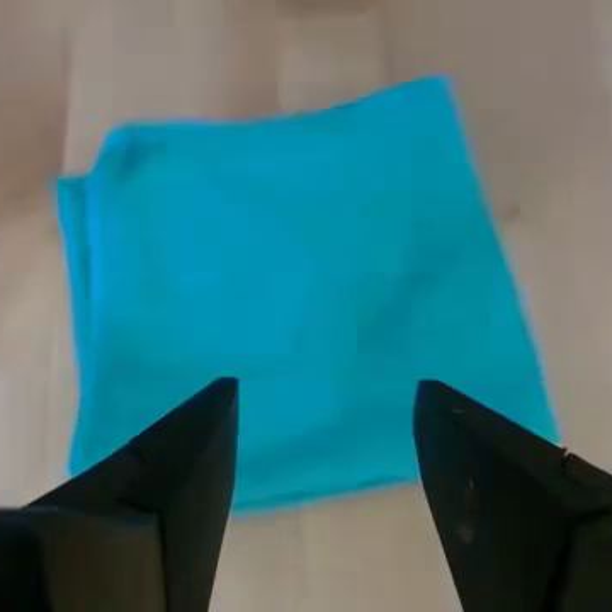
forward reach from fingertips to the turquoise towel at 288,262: 0.11 meters.
